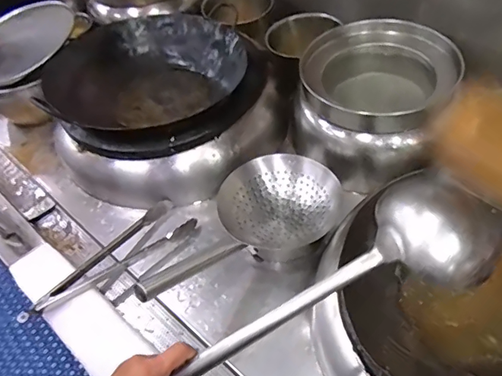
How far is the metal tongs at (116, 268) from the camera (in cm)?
87.3
